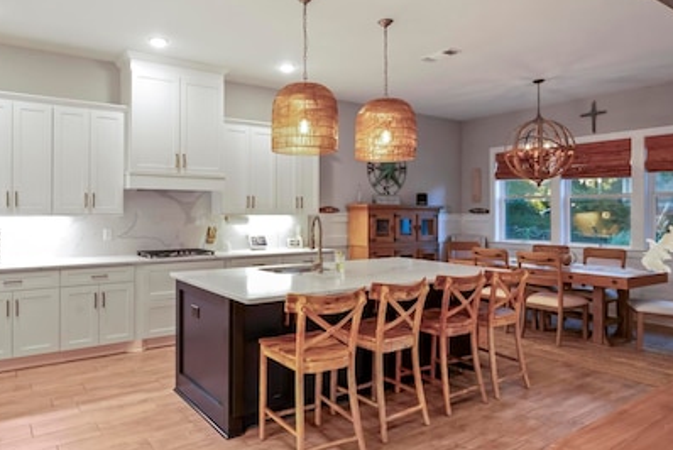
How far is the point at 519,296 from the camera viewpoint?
387cm

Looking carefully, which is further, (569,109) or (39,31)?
(569,109)

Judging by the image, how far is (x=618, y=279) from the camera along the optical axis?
4999mm

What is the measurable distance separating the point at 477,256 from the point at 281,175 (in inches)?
93.4

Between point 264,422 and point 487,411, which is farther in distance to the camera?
point 487,411

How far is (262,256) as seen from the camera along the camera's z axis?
5.20 metres

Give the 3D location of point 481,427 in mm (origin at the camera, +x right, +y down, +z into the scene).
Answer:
(875, 1260, 3200)

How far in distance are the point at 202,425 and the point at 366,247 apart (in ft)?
12.1

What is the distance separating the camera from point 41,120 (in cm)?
390

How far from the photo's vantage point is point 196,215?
17.1 feet

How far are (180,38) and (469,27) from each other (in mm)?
2424

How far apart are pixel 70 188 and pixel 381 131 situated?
2861 millimetres

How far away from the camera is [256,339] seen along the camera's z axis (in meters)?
2.92

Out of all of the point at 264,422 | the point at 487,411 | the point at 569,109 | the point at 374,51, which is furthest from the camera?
the point at 569,109

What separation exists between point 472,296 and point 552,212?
13.4 ft

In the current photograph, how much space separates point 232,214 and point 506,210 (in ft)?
14.4

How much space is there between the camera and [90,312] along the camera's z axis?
4.03 meters

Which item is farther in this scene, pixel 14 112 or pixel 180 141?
pixel 180 141

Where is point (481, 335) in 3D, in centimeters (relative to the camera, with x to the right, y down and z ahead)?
(126, 99, 457)

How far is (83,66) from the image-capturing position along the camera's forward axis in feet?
14.3

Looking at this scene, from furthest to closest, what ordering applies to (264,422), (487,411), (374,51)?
(374,51) > (487,411) > (264,422)

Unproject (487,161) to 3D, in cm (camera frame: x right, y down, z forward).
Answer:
(225, -99, 763)

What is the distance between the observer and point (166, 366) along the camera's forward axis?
4.00 m
